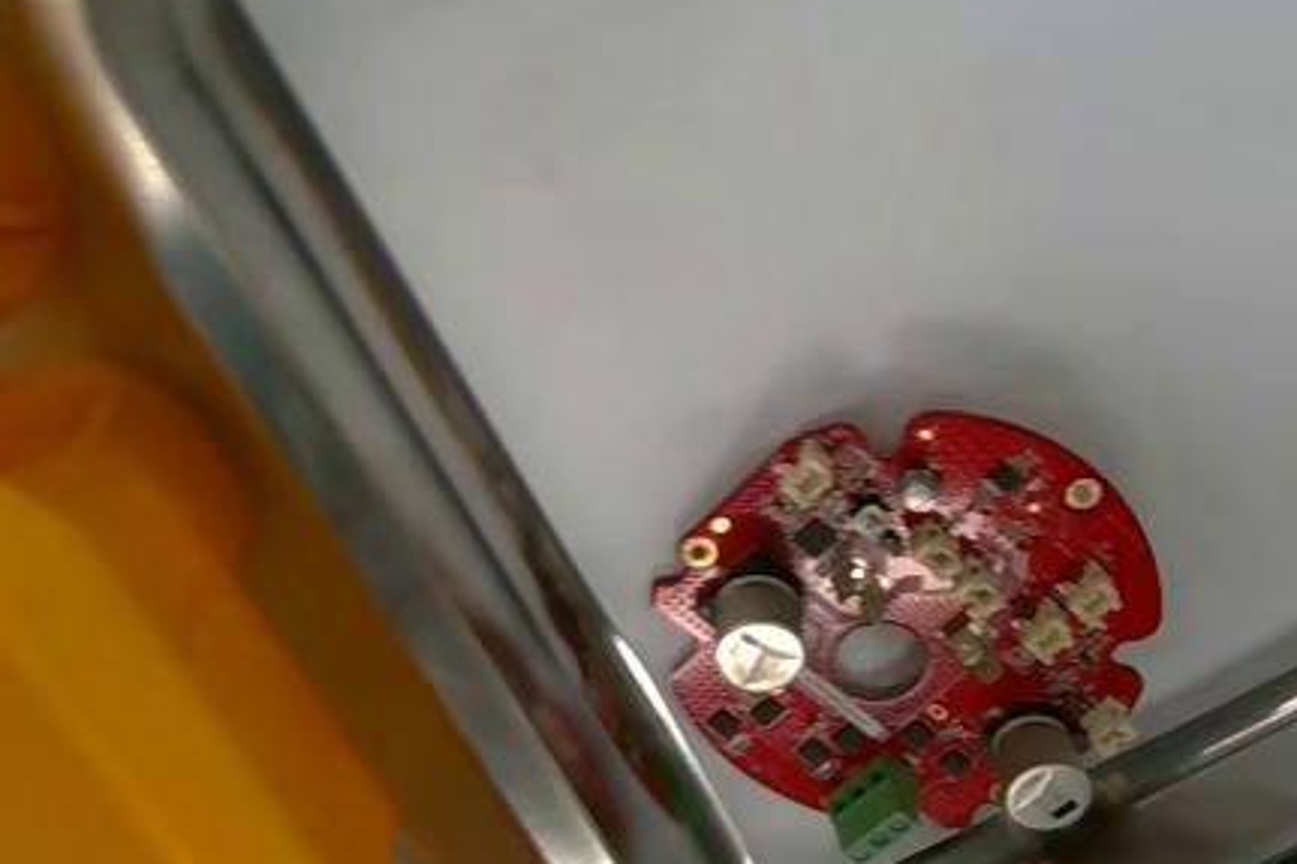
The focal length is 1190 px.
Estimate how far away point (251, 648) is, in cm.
17.0
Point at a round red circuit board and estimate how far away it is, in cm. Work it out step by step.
Location: (907, 609)
Edges: (701, 735), (1120, 497)
Apparent size = sqrt((1120 - 701)^2 + (735 - 497)^2) = 482 px
True size: about 9.0 cm
Depth = focal length * true size / apparent size = 1190 * 9.0 / 482 = 22.2 cm
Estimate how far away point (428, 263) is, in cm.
19.8
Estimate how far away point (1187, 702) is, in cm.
24.2
